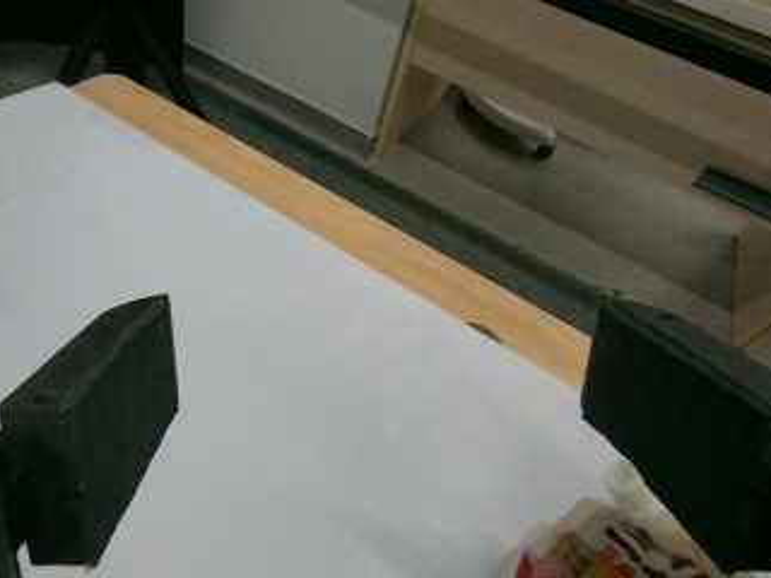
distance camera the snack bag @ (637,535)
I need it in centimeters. 24.4 cm
